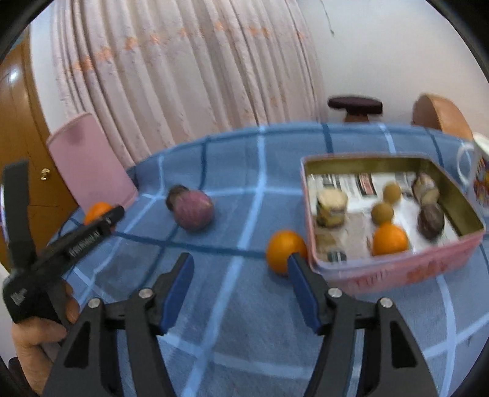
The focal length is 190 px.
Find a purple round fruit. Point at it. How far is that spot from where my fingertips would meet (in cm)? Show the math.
Where the fingertips would meet: at (240, 260), depth: about 12.9 cm
Purple round fruit: at (192, 205), depth: about 20.8 cm
Forward = object depth - fingertip depth = 20.8 - 12.9 = 7.9 cm
Right of the fingertips: about -5.3 cm
Down from the fingertips: about -4.0 cm
Straight-line distance = sqrt(forward^2 + right^2 + down^2) = sqrt(7.9^2 + (-5.3)^2 + (-4.0)^2) = 10.3 cm
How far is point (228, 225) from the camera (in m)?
0.222
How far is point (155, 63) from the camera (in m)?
0.747
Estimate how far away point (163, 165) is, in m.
0.351
